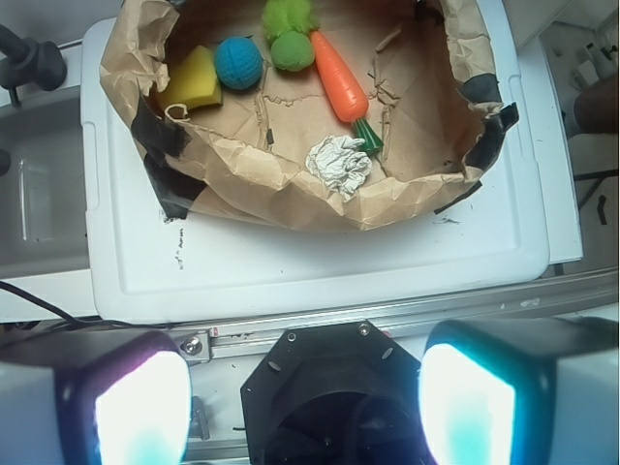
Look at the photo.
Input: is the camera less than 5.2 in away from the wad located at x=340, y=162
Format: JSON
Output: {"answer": false}
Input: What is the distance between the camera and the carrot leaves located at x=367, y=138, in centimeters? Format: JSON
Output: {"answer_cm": 26.7}
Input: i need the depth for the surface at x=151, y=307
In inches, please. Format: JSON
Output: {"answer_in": 10.9}
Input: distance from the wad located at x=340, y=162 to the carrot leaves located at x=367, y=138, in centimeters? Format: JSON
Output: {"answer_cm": 3.6}
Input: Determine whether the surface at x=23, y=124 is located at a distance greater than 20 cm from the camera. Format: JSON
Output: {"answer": true}
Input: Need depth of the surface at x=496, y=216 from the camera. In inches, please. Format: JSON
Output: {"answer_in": 10.9}
